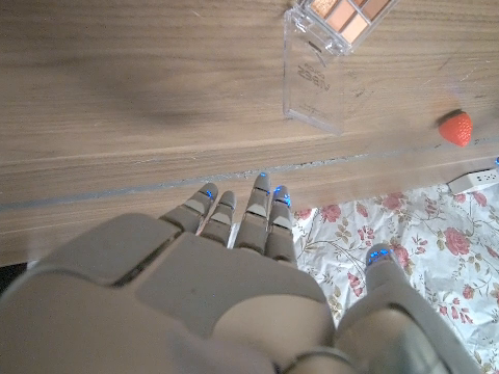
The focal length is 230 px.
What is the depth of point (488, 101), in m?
0.366
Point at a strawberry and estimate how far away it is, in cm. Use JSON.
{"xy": [455, 129], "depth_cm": 36.1}
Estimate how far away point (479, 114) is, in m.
0.398
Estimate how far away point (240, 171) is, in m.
0.371
